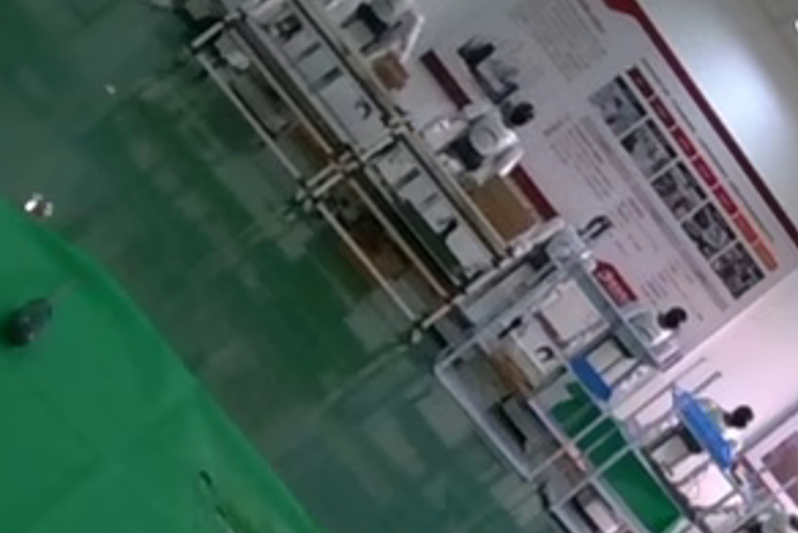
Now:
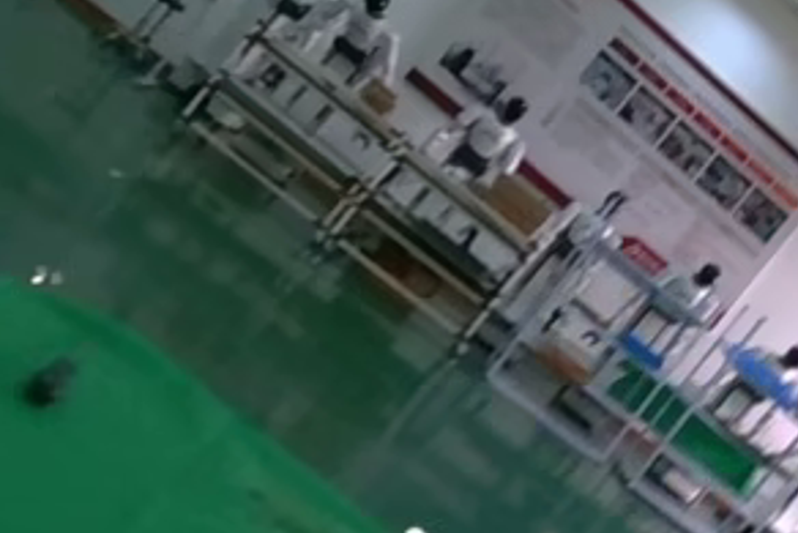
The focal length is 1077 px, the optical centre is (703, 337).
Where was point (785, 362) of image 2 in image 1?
[730, 419]
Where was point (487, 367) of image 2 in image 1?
[437, 361]
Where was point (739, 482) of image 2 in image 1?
[659, 528]
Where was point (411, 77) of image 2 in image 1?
[426, 59]
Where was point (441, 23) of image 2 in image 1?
[467, 13]
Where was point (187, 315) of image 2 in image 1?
[150, 246]
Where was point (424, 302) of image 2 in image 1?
[389, 282]
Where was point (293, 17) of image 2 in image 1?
out of view
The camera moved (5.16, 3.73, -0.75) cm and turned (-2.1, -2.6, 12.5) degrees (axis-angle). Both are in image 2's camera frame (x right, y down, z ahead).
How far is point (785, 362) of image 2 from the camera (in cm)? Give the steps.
Same point in image 1: (730, 419)
Lens distortion: small
Corrected for the turn = (730, 419) rotated by (2.1, 2.6, -12.5) degrees = (791, 367)
Disparity in x = 791 - 785 = 6 px, too small to triangulate
Depth by eye ≈ 802.6 cm
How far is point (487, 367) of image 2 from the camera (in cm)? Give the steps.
Same point in image 1: (437, 361)
Lens distortion: small
Corrected for the turn = (437, 361) rotated by (2.1, 2.6, -12.5) degrees = (495, 373)
Disparity in x = 495 - 487 = 8 px, too small to triangulate
Depth by eye ≈ 681.1 cm
